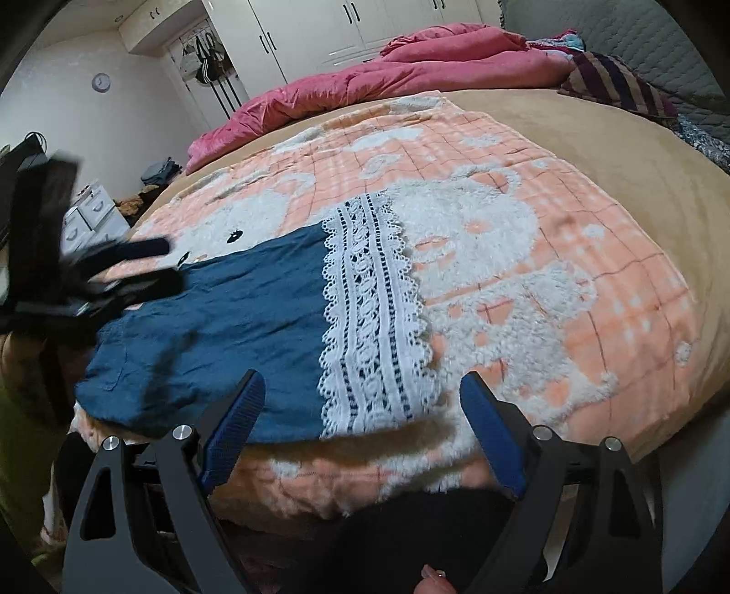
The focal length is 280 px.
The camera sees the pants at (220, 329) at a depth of 23 cm.
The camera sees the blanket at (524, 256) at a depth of 18 cm.
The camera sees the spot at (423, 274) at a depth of 20 cm.
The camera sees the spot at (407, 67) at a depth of 69 cm.
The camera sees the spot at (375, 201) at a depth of 25 cm.
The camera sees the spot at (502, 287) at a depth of 17 cm.
